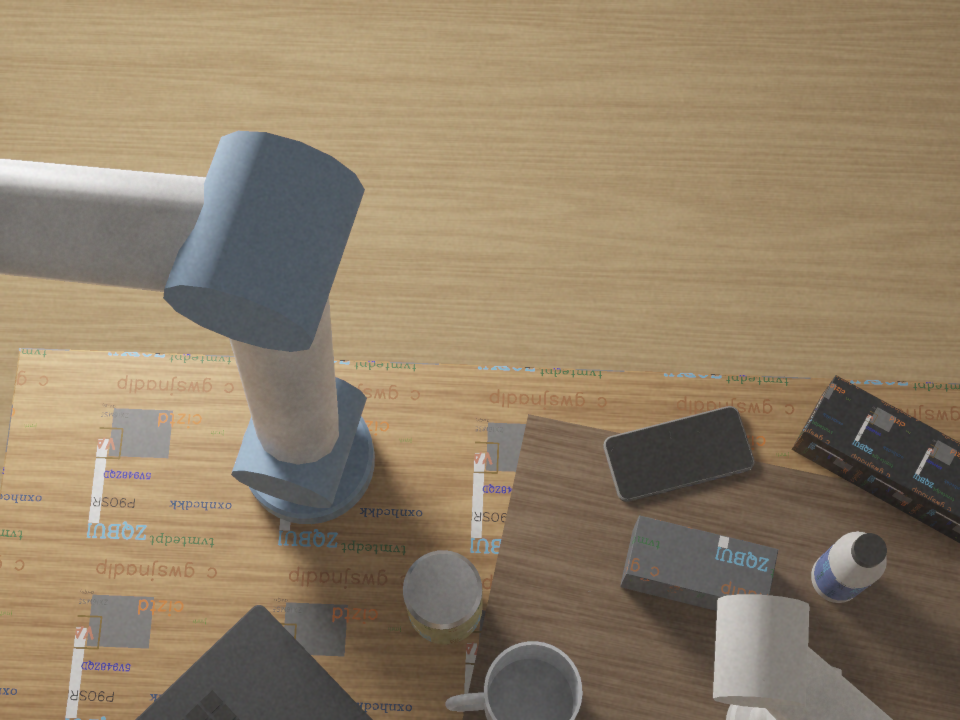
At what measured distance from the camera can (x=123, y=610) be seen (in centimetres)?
159.1

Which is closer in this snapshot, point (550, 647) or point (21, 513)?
point (550, 647)

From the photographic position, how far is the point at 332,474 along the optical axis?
1510 millimetres

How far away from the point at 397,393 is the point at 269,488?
18.9cm

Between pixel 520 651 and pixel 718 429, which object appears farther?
pixel 718 429

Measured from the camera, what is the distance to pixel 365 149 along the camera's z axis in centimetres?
250.2

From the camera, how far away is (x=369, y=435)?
63.47 inches

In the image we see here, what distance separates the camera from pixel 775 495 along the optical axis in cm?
162.3

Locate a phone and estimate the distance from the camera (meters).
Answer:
(678, 454), 1.628 meters

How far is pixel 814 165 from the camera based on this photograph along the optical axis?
249.2cm

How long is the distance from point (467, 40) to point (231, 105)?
390 mm

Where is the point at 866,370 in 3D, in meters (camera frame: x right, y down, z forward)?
(0.577, 0.016, 2.389)

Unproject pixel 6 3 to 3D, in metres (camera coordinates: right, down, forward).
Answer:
(-0.765, -0.576, 2.582)

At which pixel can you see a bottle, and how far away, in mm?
(849, 566), 1480 mm

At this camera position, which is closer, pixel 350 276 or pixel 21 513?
pixel 21 513

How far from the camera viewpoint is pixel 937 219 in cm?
246.3

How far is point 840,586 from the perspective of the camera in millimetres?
1520

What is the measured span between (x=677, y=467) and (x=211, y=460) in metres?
0.476

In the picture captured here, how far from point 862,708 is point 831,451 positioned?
51.6cm
